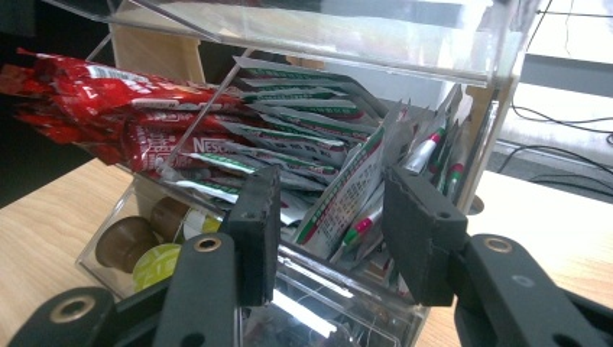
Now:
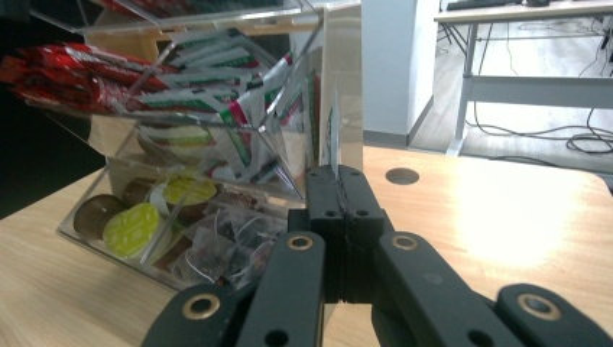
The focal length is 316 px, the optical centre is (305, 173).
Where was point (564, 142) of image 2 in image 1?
[605, 136]
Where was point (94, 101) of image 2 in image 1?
[132, 161]
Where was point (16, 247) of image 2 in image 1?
[30, 244]
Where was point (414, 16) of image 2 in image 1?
out of view
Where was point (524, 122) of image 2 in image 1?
[563, 108]
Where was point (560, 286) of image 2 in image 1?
out of view
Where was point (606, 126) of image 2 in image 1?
out of view
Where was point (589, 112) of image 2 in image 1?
out of view
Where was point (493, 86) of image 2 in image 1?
[541, 67]
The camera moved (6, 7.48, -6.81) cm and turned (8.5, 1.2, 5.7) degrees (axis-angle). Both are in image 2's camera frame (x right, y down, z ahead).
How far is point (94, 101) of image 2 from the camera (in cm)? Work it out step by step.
In image 1: (132, 161)
Lens distortion: small
With the camera's turn undone = (132, 161) rotated by (-8.5, -1.2, -5.7) degrees = (124, 226)
Shift in y = 226 − 101 = 125 px
Pixels from centre = 226 − 173 = 53 px
Depth = (focal length × move down − pixels from centre × move ahead) / shift = (316 × 7.48 − 53 × (-6.81)) / 125 = (2363.68 − (-360.93)) / 125 = 2724.61 / 125 = 21.8 cm
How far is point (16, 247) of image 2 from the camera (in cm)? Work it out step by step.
In image 1: (30, 244)
Lens distortion: small
With the camera's turn undone = (30, 244) rotated by (-8.5, -1.2, -5.7) degrees = (14, 327)
Shift in y = 327 − 247 = 80 px
Pixels from centre = 327 − 173 = 154 px
Depth = (focal length × move down − pixels from centre × move ahead) / shift = (316 × 7.48 − 154 × (-6.81)) / 80 = (2363.68 − (-1048.74)) / 80 = 3412.42 / 80 = 42.7 cm
